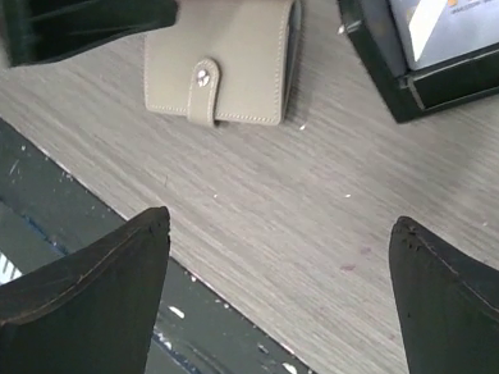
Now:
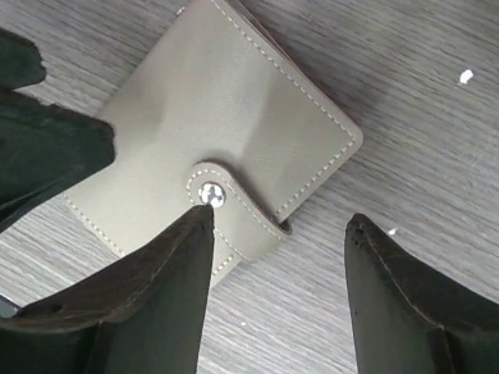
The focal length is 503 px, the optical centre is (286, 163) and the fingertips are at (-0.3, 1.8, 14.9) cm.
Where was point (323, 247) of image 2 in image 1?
[263, 139]
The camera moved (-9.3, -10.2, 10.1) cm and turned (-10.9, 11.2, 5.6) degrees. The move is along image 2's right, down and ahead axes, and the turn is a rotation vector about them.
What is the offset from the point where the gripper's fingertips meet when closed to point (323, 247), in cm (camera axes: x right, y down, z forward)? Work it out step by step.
In image 1: (263, 139)
Lens distortion: small
Without the rotation = (263, 139) rotated by (10.9, -11.2, -5.6) degrees = (153, 46)
Disparity in y = 46 − 247 = -201 px
Pixels from centre = 46 − 163 = -117 px
Depth = (focal length × move down − pixels from centre × move ahead) ÷ disparity = (503 × (-10.2) − (-117) × 10.1) ÷ (-201) = (-5130.6 − (-1181.7)) ÷ (-201) = -3948.9 ÷ (-201) = 19.6 cm
Right of the camera = (x − centre x) × depth ÷ focal length = (323 − 286) × 19.6 ÷ 503 = 1.4 cm
Down from the camera = (y − centre y) × depth ÷ focal length = (247 − 163) × 19.6 ÷ 503 = 3.3 cm
From the fingertips = (right, down, depth) − fingertips = (1.4, 3.3, 19.6) − (-0.3, 1.8, 14.9) = (1.7, 1.5, 4.7) cm
Would the fingertips close on that exact spot? no
